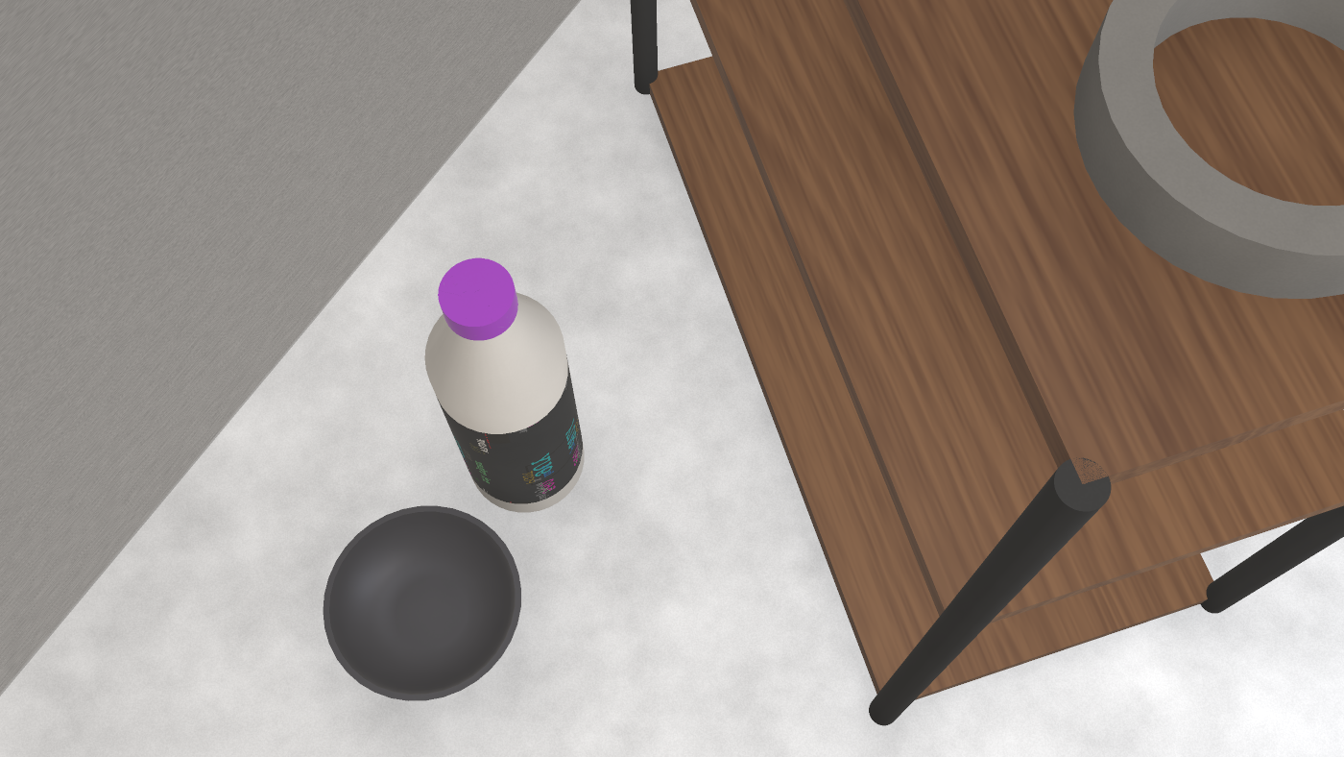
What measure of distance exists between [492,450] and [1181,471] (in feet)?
0.952

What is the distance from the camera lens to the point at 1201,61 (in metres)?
0.384

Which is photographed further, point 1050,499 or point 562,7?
point 562,7

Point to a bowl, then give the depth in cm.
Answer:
(421,603), 67.4 cm

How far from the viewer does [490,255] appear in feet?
2.475

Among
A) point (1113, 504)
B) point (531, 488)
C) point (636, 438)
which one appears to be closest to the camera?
point (1113, 504)

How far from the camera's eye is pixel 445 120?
1583mm

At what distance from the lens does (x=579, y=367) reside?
0.728m

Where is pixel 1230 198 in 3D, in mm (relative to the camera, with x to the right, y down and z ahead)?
(140, -45, 339)

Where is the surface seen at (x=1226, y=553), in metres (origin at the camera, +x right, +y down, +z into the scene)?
(0.281, 0.089, 0.687)

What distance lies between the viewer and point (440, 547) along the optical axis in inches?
26.80

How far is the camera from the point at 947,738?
2.140ft

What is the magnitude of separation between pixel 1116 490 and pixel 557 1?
1280mm

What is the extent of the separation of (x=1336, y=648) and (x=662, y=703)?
334mm

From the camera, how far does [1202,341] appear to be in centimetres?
35.0

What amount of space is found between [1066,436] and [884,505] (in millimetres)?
350

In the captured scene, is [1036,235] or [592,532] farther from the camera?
[592,532]

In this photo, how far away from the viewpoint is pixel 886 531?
26.83 inches
